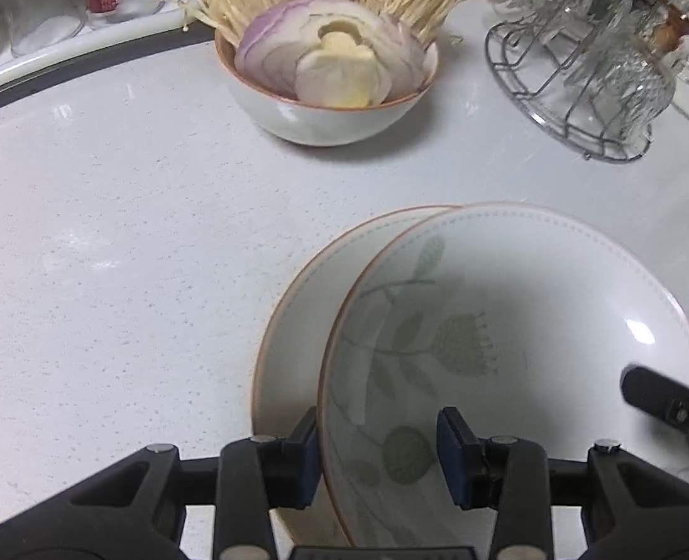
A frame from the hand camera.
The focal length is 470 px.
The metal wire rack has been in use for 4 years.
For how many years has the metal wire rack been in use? The metal wire rack has been in use for 4 years.
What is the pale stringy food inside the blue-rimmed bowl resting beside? The bowl's rim is orange-brown, not blue.
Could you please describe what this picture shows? A black gripper is positioned over two overlapping patterned dishes on a white speckled surface, with a bowl holding a cut onion and pale stringy food, and a wire rack of clear glassware, behind them.
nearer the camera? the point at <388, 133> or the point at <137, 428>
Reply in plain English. Of the point at <388, 133> and the point at <137, 428>, the lower depth value goes to the point at <137, 428>.
